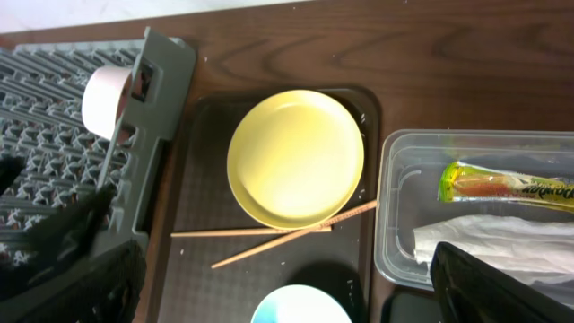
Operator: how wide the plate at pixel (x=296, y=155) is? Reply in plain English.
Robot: Measured across, the plate at pixel (x=296, y=155) comes to 18.6 cm.
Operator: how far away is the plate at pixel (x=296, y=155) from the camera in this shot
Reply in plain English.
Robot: Seen from the camera, the plate at pixel (x=296, y=155) lies at a depth of 39.4 cm.
